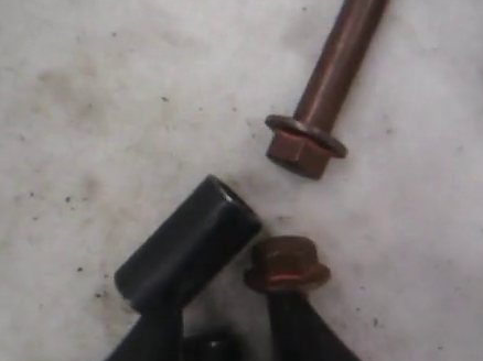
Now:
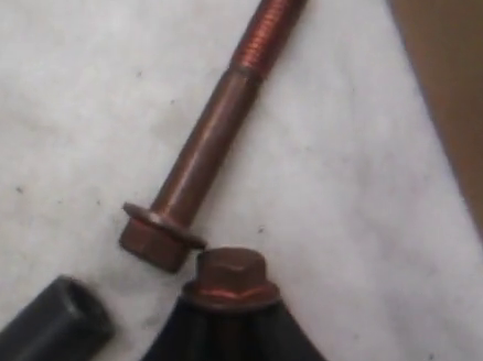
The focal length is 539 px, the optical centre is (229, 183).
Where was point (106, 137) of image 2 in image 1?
[240, 47]
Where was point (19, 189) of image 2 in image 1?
[164, 98]
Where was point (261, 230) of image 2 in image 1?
[388, 131]
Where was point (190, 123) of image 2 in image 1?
[317, 30]
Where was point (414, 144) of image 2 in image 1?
out of view
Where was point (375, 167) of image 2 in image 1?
out of view
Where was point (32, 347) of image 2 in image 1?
[191, 231]
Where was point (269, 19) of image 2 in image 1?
out of view
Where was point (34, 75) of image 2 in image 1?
out of view
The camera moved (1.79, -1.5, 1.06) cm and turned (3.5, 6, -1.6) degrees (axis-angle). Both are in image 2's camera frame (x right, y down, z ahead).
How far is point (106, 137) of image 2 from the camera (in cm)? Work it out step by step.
Match in image 1: (240, 47)
Lens distortion: small
Corrected for the turn = (240, 47) rotated by (-3.5, -6, 1.6) degrees = (187, 81)
Shift in x = 187 - 106 = 81 px
Pixels from centre = 187 - 229 = -42 px
Depth = (focal length · move right - pixels from centre · move ahead) / shift = (539 · 1.79 - (-42) · 1.06) / 81 = (964.81 - (-44.52)) / 81 = 1009.33 / 81 = 12.5 cm
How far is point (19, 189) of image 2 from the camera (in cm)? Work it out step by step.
Match in image 1: (164, 98)
Lens distortion: small
Corrected for the turn = (164, 98) rotated by (-3.5, -6, 1.6) degrees = (109, 128)
Shift in x = 109 - 19 = 90 px
Pixels from centre = 109 - 229 = -120 px
Depth = (focal length · move right - pixels from centre · move ahead) / shift = (539 · 1.79 - (-120) · 1.06) / 90 = (964.81 - (-127.2)) / 90 = 1092.01 / 90 = 12.1 cm
